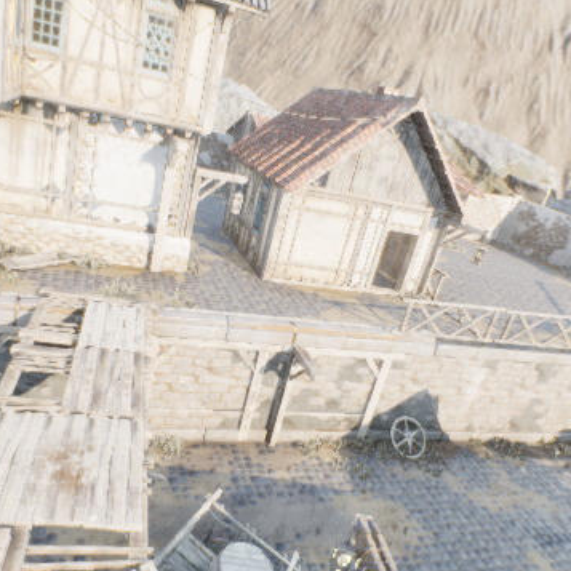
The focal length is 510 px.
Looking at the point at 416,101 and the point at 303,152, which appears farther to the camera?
the point at 303,152

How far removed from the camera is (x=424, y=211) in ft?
55.7

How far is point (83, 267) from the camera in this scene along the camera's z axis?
1322 cm

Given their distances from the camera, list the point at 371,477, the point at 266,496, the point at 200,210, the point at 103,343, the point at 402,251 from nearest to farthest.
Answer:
the point at 103,343 < the point at 266,496 < the point at 371,477 < the point at 402,251 < the point at 200,210

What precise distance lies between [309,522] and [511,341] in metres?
8.28

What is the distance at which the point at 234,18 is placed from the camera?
72.4m

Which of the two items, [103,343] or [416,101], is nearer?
[103,343]

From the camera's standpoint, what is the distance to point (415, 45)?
2471 inches

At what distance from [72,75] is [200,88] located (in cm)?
303

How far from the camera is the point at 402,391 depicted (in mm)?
14804

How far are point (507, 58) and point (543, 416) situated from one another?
186ft

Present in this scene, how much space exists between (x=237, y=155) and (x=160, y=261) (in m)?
6.94

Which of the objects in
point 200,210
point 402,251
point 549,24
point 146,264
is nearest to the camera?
point 146,264

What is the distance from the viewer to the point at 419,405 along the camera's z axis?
15.3 m

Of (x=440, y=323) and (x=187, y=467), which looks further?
(x=440, y=323)

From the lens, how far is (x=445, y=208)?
17.1 metres

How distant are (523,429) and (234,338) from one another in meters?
10.9

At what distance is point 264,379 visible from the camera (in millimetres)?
13097

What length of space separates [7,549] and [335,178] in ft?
41.7

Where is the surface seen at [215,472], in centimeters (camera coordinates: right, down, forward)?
(-172, 452, 1206)

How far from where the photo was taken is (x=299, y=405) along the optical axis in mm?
13797

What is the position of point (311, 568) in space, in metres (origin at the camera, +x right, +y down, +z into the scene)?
(0.49, 5.72, 10.17)

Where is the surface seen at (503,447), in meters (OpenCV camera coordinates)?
(6.71, 5.06, 16.27)
